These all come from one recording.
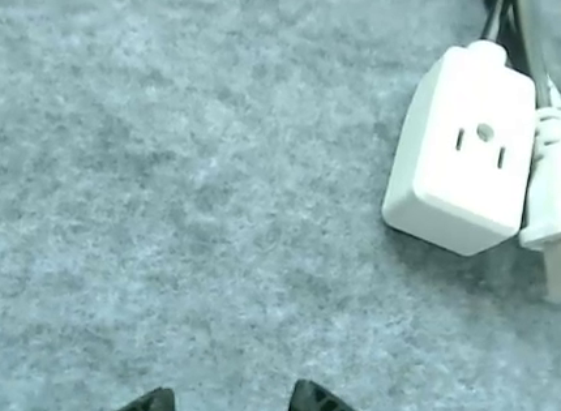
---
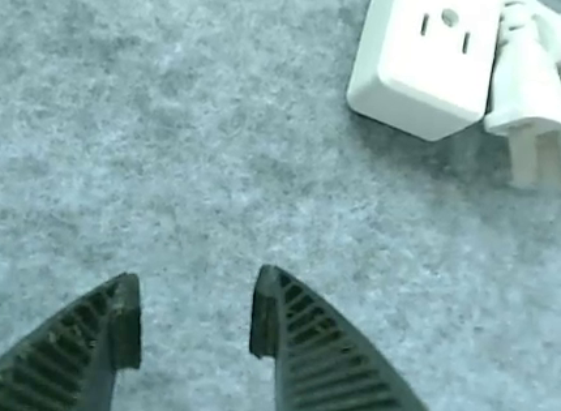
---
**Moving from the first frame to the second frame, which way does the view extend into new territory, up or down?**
Down.

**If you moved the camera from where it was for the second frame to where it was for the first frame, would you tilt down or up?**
Up.

